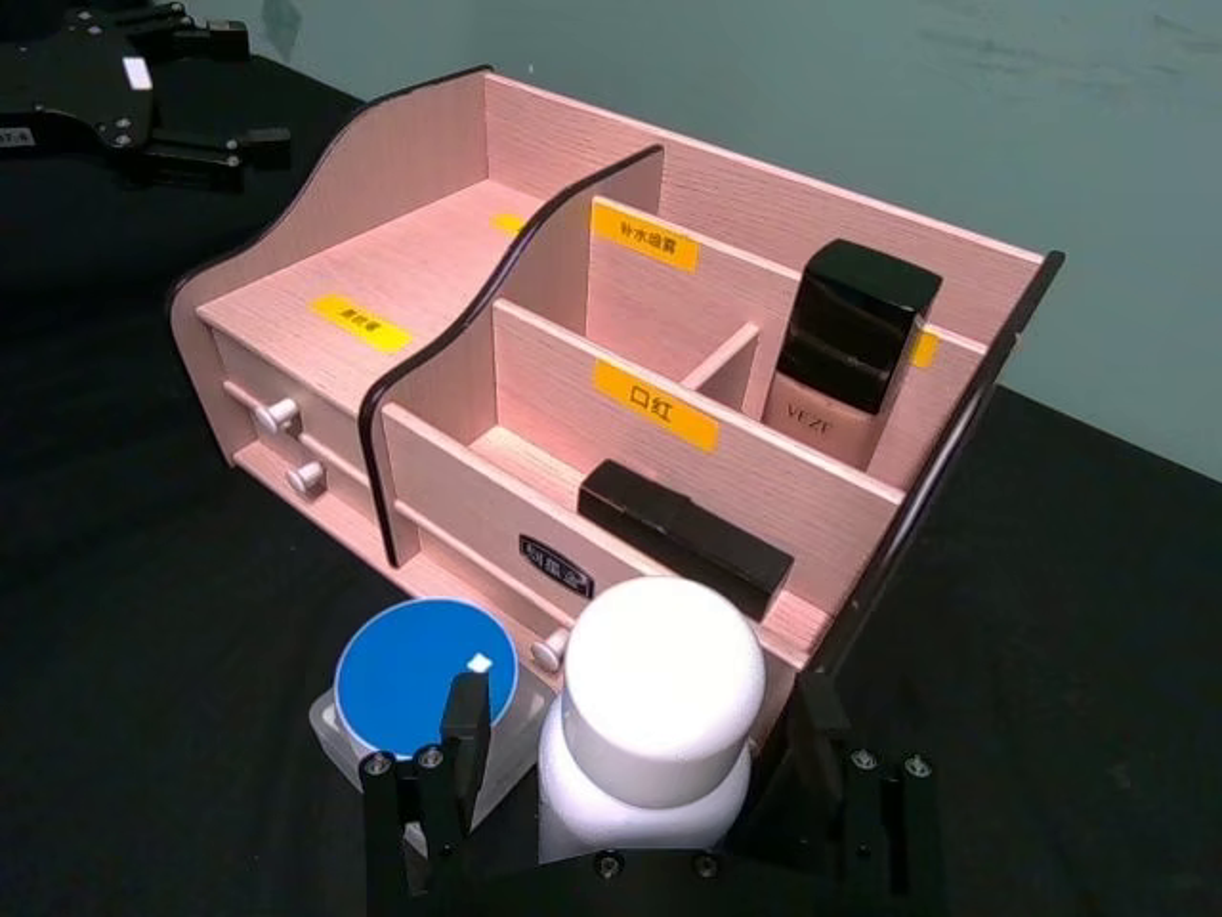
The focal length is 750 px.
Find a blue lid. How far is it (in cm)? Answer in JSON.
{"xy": [422, 671], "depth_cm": 22.3}
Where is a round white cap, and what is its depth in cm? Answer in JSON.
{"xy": [659, 671], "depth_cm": 12.3}
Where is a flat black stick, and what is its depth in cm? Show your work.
Position in the image: (678, 537)
Edges: (584, 480), (778, 591)
Apparent span = sqrt((778 - 584)^2 + (591 - 480)^2) = 224 px
Physical span ≈ 7.7 cm
Depth = focal length * physical span / apparent span = 750 * 7.7 / 224 = 25.8 cm
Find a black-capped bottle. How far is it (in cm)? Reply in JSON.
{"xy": [850, 354], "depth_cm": 23.3}
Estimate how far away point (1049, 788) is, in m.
0.263
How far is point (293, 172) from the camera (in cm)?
58.7
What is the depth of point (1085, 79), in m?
0.352
